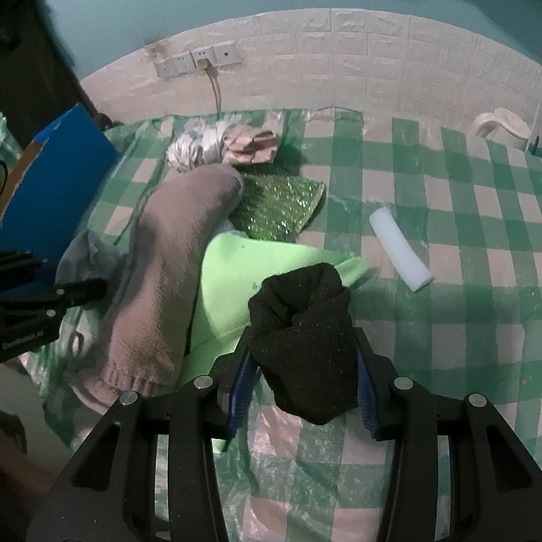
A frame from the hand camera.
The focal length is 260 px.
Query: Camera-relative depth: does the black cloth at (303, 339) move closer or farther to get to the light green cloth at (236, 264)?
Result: Farther
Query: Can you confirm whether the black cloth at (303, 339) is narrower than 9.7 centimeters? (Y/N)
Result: Y
